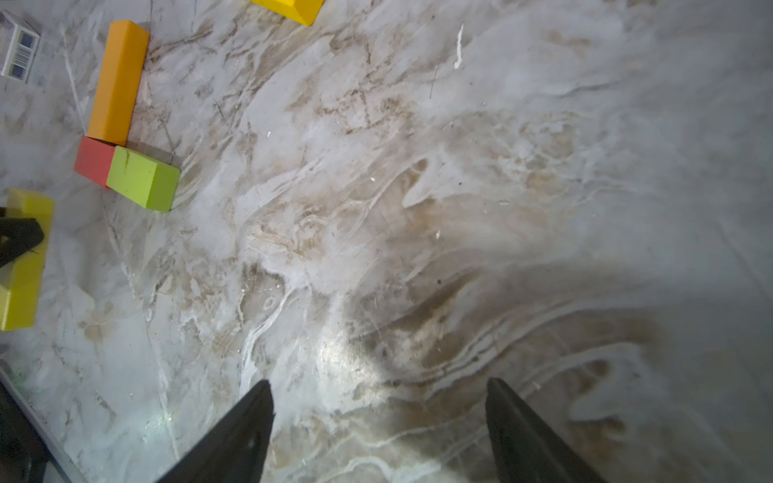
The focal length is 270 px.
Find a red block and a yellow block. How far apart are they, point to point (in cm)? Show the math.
Red block: at (95, 153), depth ≈ 21.6 cm
Yellow block: at (122, 62), depth ≈ 21.3 cm
Difference across the image ≈ 7.0 cm
Depth difference = 21.6 − 21.3 = 0.3 cm
Total distance = √(difference across the image² + depth difference²) = √(7.0² + 0.3²) = 7.0 cm
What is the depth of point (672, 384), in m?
0.082
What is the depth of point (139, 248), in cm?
20.6
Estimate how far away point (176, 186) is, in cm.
19.3
